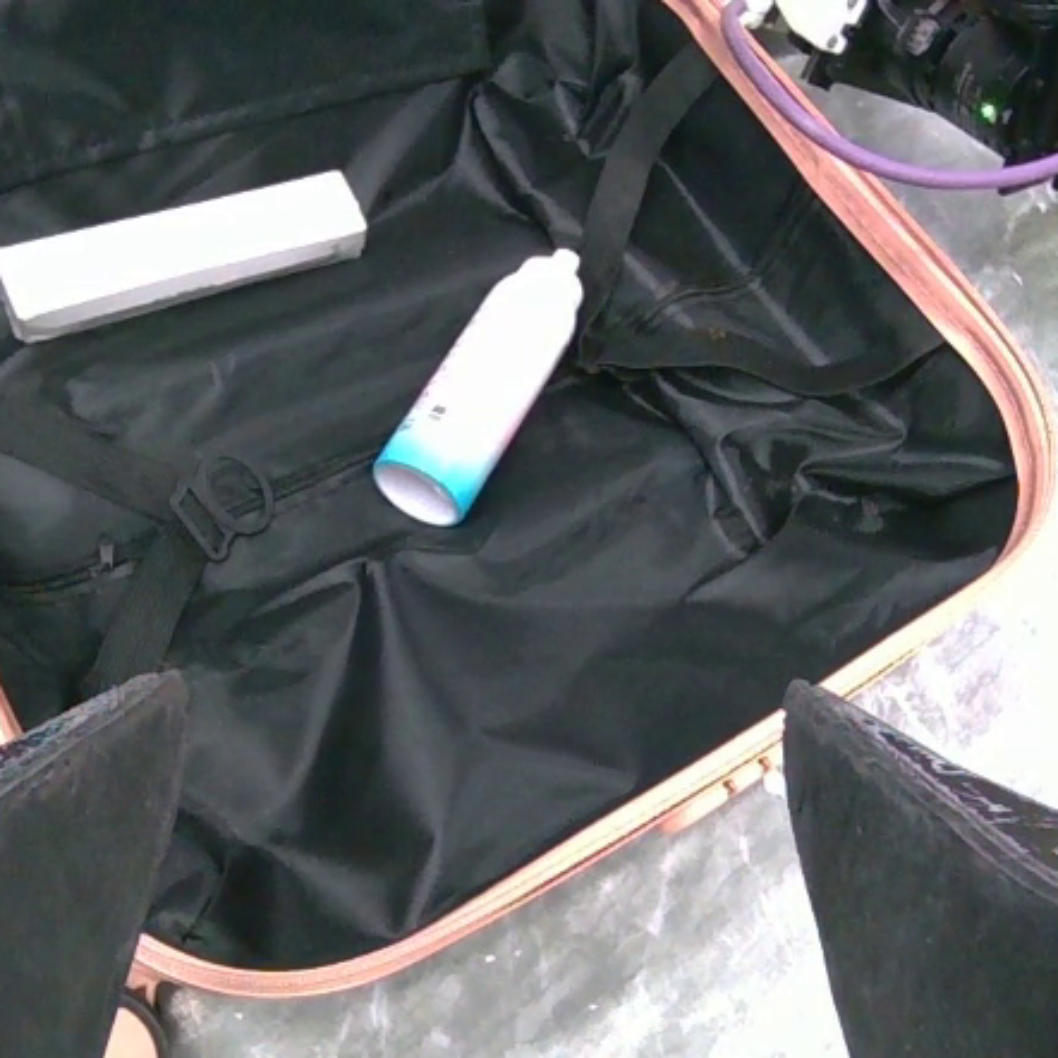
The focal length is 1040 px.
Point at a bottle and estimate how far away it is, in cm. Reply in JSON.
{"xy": [463, 420], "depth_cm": 44.4}
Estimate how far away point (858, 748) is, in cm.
11.8
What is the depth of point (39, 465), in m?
0.41
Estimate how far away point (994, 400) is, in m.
0.44
